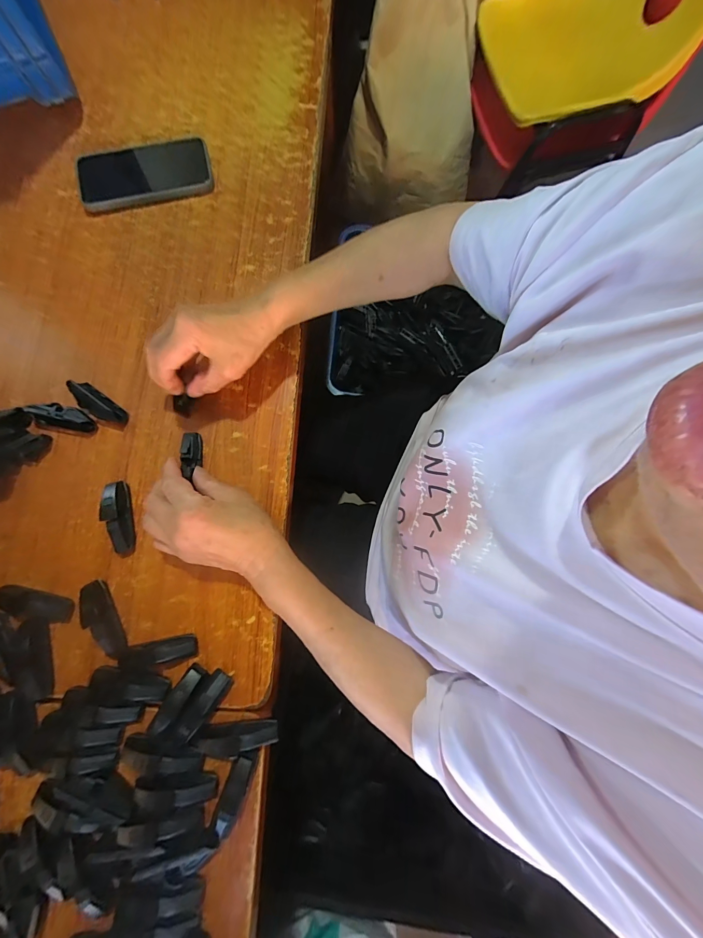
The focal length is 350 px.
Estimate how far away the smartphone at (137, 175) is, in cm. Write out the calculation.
Edges: (78, 187), (210, 163)
True size across the view: about 17.0 cm
Size in pixels = sqrt((210 - 78)^2 + (187 - 163)^2) = 134 px
Distance from the camera = focal length * true size / size in pixels = 350 * 17.0 / 134 = 44.4 cm
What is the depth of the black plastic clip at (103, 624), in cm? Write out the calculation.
Edges: (87, 583), (116, 659)
True size across the view: about 7.9 cm
Size in pixels = sqrt((116 - 87)^2 + (659 - 583)^2) = 81 px
Distance from the camera = focal length * true size / size in pixels = 350 * 7.9 / 81 = 34.1 cm
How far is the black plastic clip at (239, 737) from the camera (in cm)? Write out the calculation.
Edges: (190, 744), (277, 736)
True size across the view: about 8.0 cm
Size in pixels = sqrt((277 - 190)^2 + (744 - 736)^2) = 87 px
Distance from the camera = focal length * true size / size in pixels = 350 * 8.0 / 87 = 32.2 cm
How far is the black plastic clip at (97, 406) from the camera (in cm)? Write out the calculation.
Edges: (66, 381), (126, 425)
True size across the view: about 8.3 cm
Size in pixels = sqrt((126 - 66)^2 + (425 - 381)^2) = 74 px
Distance from the camera = focal length * true size / size in pixels = 350 * 8.3 / 74 = 39.3 cm
